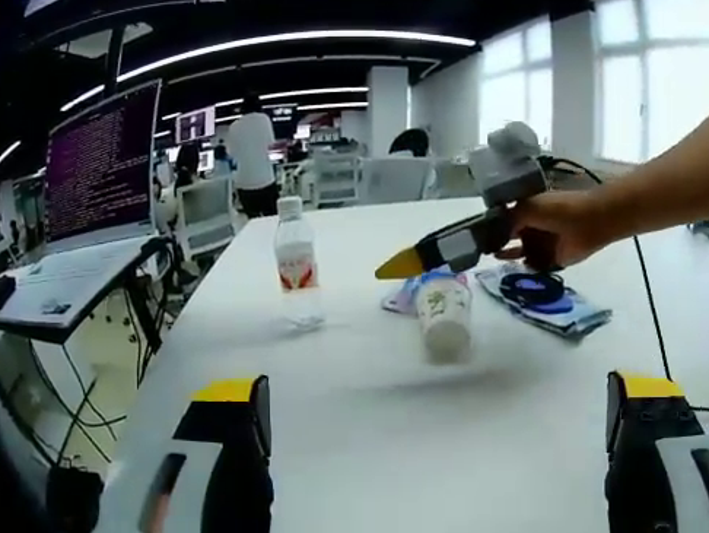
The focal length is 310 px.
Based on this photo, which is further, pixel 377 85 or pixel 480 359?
pixel 377 85

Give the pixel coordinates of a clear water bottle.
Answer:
[296,267]

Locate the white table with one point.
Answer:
(413, 472)

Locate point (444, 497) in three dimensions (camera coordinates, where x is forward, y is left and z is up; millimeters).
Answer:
(180, -55, -177)

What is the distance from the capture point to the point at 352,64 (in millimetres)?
5357

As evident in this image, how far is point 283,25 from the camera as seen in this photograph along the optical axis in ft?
10.885

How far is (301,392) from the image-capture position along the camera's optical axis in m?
0.313

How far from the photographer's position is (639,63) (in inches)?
51.33

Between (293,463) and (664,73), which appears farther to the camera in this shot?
(664,73)

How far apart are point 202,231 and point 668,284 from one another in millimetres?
2366

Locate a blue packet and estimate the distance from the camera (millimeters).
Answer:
(543, 294), 391 millimeters

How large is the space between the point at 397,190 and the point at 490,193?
157.9 cm

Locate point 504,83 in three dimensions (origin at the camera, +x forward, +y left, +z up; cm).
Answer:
(342.4, -197.6, 259.0)

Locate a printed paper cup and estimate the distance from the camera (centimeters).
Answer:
(444, 316), 32.6 centimeters

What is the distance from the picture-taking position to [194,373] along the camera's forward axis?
1.133 feet

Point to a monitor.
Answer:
(104, 158)

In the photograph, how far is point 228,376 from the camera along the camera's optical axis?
1.120ft

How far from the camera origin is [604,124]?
1.940 meters

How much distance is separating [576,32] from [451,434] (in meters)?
3.649

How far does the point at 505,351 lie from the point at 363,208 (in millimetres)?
877

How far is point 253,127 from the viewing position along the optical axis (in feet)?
8.140

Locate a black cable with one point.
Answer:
(664,357)
